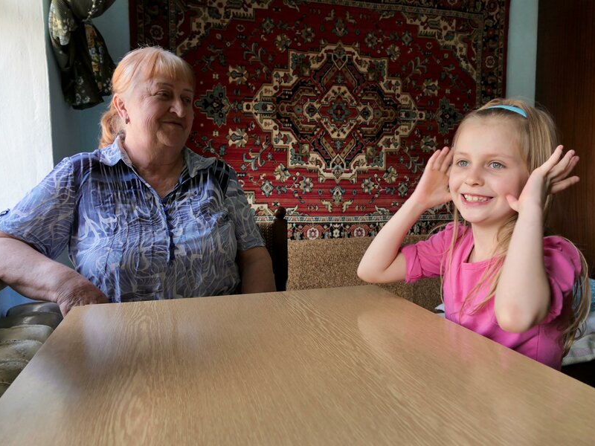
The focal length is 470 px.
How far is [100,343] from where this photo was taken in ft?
2.55

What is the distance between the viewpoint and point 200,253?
1513mm

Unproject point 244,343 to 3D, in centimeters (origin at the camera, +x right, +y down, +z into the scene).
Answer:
(-9, 20, 76)

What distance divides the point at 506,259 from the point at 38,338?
132cm

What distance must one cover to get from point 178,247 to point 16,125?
42.3 inches

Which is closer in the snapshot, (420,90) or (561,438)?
(561,438)

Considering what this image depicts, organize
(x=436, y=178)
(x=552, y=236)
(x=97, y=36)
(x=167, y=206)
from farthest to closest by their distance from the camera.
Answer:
1. (x=97, y=36)
2. (x=167, y=206)
3. (x=436, y=178)
4. (x=552, y=236)

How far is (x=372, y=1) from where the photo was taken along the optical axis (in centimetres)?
314

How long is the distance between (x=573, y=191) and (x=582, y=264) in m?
2.26

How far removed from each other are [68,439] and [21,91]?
76.2 inches

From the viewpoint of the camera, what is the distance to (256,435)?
48cm

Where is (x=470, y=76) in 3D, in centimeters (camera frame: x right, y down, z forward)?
(125, -105, 338)

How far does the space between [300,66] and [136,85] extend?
1.65 meters

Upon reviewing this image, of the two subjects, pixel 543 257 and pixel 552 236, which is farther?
pixel 552 236

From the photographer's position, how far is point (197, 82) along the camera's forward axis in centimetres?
292

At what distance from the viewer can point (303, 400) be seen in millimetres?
558

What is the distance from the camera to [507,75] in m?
3.50

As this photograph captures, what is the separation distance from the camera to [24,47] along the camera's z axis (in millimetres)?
1979

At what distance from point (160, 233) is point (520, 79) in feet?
10.2

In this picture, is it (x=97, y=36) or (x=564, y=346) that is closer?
(x=564, y=346)

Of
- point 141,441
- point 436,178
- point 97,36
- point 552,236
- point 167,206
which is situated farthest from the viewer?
point 97,36

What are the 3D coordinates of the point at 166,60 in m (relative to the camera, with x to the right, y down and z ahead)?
(-0.45, -0.56, 1.61)

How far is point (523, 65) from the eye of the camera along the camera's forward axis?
3.48 metres
